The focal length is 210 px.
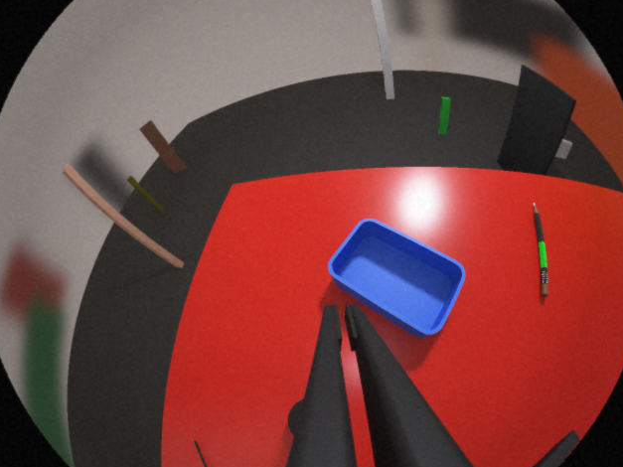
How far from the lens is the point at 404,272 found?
0.634ft

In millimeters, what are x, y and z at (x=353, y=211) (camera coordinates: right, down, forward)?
(52, -28, 256)

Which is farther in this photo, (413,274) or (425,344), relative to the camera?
(413,274)

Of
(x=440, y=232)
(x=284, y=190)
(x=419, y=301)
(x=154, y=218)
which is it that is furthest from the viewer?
(x=154, y=218)

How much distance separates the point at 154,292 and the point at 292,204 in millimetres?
1942

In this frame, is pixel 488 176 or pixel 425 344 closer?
pixel 425 344

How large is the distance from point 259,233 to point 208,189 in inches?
84.34

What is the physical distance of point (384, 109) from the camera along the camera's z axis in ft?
6.787

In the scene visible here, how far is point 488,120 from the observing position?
1.581 m

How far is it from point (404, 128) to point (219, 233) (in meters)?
2.097

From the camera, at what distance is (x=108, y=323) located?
57.62 inches

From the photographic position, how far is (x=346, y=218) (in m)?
0.253

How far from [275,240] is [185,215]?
2.140m

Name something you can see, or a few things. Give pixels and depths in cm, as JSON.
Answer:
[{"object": "pencil", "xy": [542, 253], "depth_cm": 13.8}, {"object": "tray", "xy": [397, 276], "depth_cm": 19.3}]

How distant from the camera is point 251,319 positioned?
0.212m

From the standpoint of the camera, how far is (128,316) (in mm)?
1430

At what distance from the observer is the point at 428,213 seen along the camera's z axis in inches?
8.82

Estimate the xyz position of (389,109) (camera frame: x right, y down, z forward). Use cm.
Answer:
(91.6, -145.5, 204.3)
